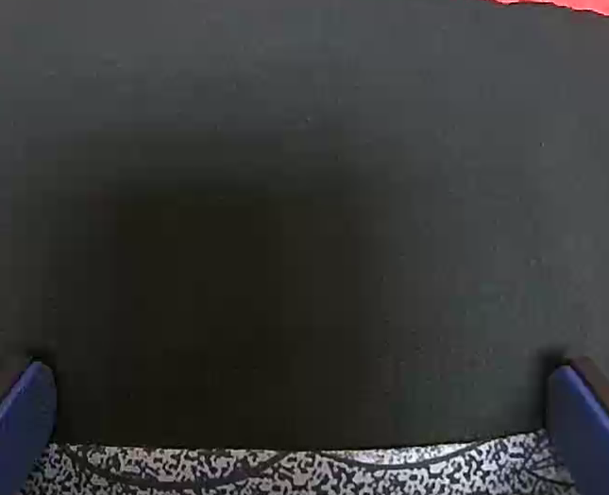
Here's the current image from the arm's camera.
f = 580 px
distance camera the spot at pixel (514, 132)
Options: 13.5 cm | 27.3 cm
13.5 cm
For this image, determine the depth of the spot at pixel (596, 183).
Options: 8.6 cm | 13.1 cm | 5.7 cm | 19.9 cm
13.1 cm
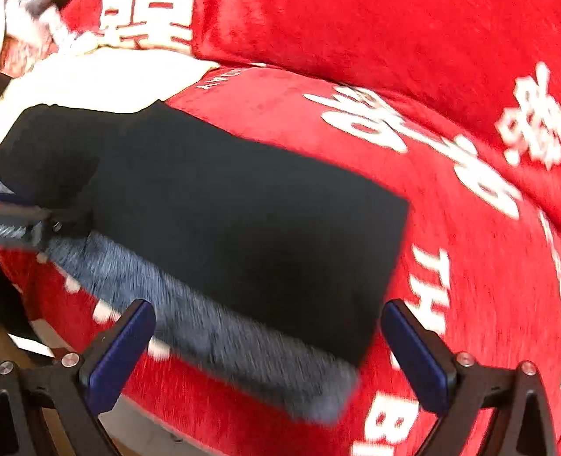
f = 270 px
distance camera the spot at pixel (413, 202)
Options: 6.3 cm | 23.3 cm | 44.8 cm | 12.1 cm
23.3 cm
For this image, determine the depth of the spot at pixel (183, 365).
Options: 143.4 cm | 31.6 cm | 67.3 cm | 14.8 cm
14.8 cm
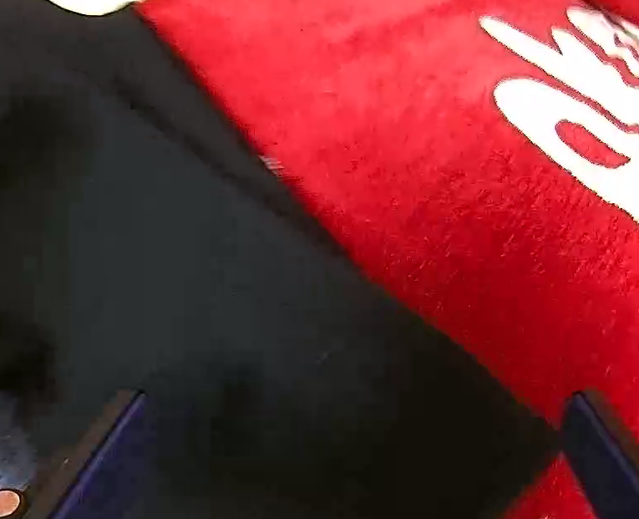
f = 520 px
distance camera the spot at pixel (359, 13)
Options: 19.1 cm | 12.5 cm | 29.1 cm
29.1 cm
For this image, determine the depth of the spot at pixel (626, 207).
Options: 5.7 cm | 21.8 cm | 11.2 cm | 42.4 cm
21.8 cm
